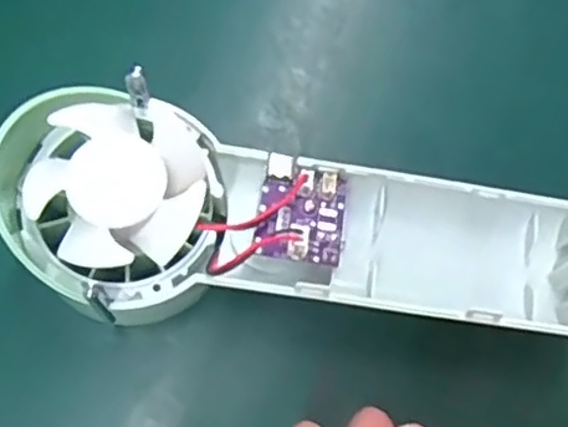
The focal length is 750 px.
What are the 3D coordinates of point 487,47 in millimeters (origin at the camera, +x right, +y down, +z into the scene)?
(74, -60, 273)

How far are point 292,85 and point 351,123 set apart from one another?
0.081ft

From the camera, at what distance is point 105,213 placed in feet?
0.648

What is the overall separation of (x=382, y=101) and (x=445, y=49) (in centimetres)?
3.2

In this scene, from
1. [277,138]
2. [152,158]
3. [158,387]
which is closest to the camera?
[152,158]

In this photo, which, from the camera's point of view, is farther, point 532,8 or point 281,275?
point 532,8

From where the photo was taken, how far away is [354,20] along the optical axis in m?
0.276

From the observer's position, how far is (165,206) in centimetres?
20.0

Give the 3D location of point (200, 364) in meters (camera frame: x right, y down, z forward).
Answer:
(-0.026, 0.046, 0.232)

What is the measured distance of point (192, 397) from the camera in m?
0.229

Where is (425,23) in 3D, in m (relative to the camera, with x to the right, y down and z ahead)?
(0.052, -0.070, 0.277)

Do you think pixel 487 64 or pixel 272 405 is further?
pixel 487 64

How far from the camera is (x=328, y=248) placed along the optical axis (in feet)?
0.715

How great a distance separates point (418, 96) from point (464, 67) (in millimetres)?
21

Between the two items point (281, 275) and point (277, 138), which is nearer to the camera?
point (281, 275)

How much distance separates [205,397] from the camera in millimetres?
230

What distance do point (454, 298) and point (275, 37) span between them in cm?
11.3

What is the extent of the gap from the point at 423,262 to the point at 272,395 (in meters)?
0.063

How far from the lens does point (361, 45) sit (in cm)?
27.3

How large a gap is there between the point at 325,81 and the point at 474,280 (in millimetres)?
88

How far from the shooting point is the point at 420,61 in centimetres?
27.1

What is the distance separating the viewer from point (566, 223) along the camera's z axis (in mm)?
232

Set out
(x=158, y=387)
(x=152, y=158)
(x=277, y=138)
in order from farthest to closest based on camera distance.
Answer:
1. (x=277, y=138)
2. (x=158, y=387)
3. (x=152, y=158)
